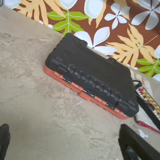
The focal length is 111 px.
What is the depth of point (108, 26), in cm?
50.6
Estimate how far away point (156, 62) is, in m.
0.576
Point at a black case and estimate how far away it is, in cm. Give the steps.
Position in the image: (91, 72)
Edge pixels: (52, 50), (137, 102)
Span in pixels = √((137 − 52)² + (102 − 50)²) = 100 px
Real span ≈ 25.8 cm
Distance from the camera = focal length × real span ÷ span in pixels = 111 × 25.8 ÷ 100 = 28.6 cm
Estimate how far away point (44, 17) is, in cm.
51.8
